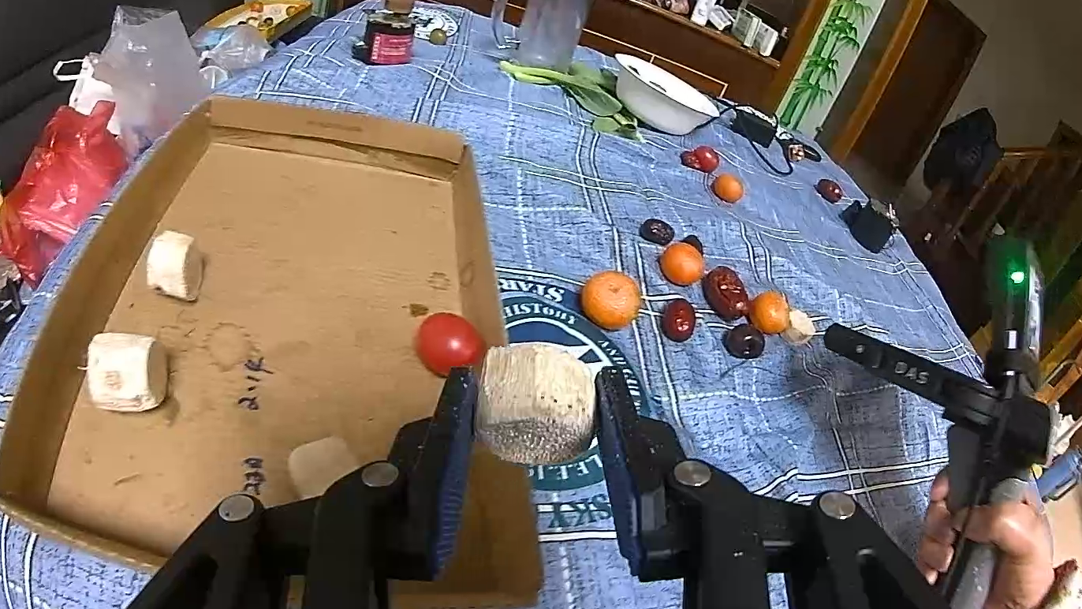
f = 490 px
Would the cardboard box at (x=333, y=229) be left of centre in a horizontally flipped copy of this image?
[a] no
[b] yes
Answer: [a]
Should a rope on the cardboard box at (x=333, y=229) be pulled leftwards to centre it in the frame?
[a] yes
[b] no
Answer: [b]
